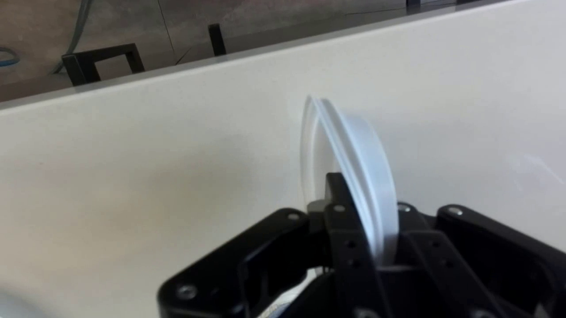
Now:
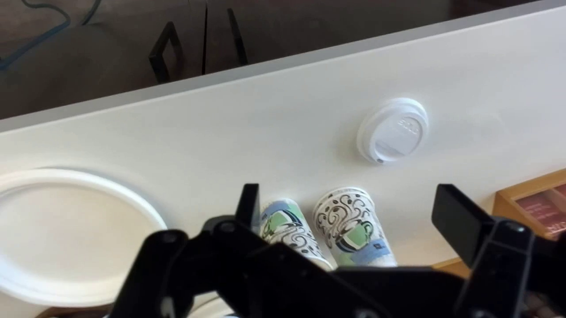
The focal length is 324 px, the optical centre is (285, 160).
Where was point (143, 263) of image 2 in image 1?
on the gripper
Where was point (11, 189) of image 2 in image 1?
out of view
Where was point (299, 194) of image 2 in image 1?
hidden
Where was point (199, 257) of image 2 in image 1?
on the gripper
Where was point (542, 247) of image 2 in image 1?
on the gripper
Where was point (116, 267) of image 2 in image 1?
out of view
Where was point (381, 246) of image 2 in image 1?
out of view
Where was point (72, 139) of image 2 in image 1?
out of view
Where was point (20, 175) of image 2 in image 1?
out of view
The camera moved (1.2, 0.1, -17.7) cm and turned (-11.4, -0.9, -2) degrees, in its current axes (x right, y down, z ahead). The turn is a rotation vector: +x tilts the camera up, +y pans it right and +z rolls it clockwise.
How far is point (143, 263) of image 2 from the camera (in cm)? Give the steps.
In image 1: it moves with the camera, so can't triangulate
Estimated depth ≈ 9.6 cm
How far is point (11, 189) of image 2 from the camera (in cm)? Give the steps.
In image 1: out of view, so can't triangulate
Estimated depth ≈ 33.6 cm
